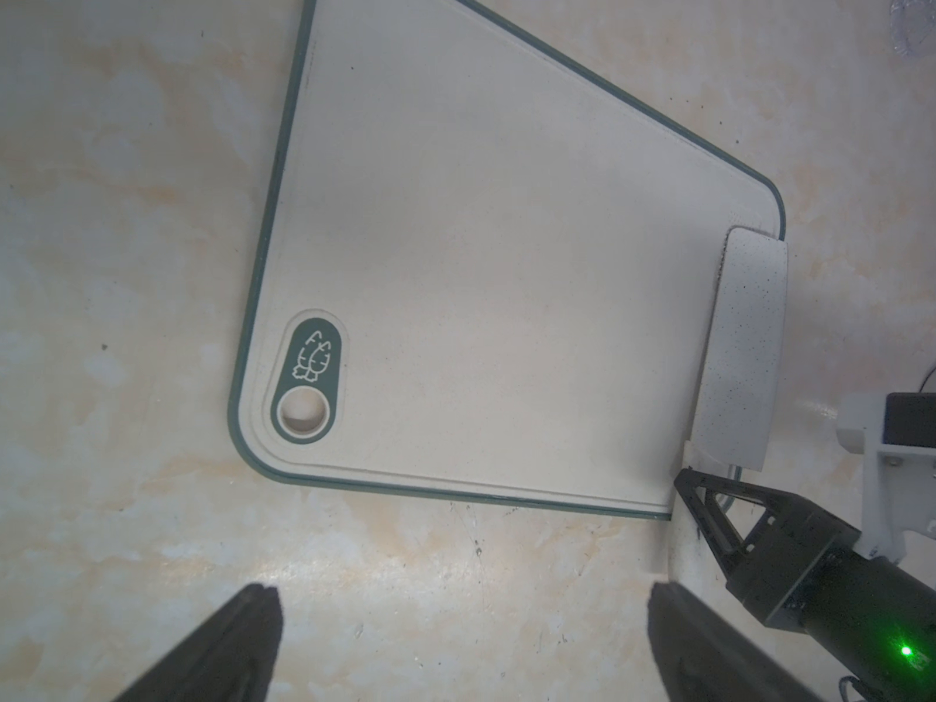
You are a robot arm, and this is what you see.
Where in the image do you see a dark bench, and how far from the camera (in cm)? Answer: No dark bench in view, so I can't say.
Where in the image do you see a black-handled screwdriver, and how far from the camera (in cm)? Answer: I don't see any black-handled screwdriver in this image.
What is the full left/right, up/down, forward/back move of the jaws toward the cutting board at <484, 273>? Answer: The move is 3cm to the right, 2cm up and 19cm forward.
